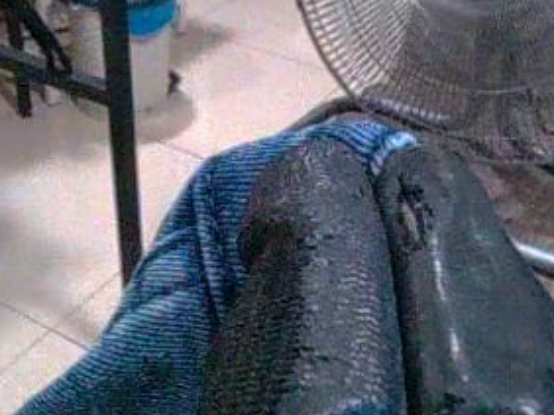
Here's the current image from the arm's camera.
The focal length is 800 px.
Input: Estimate how far the spot at <331, 301> lies from the spot at <325, 351> in the physical scene.
Output: 0.5 cm.
Input: The spot at <329, 126> to the spot at <305, 282>, how far?
Output: 4.2 cm.
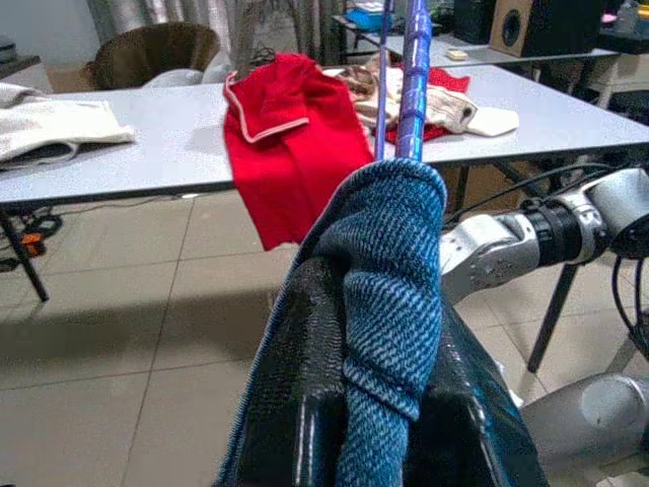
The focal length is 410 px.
Input: Estimate how far the grey table located at <133, 142> lies from the spot at <609, 447> in the physical scene.
Output: 87.4 cm.
Input: The spot at <266, 233> to the spot at <632, 391>, how far?
Output: 54.3 cm.
